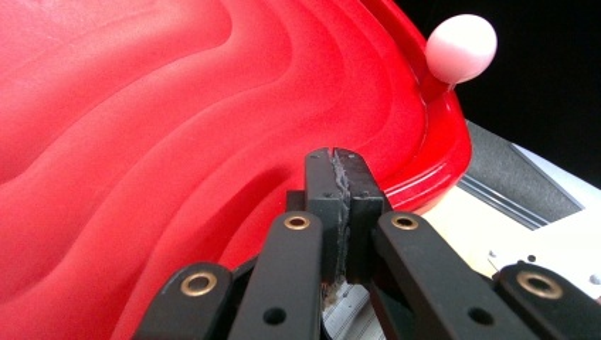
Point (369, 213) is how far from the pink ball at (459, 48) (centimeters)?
11.2 cm

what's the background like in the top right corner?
plain and very dark, almost black

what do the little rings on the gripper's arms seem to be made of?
they look like they're made of a brassy metal.

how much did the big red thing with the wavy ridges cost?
can't tell from the photo

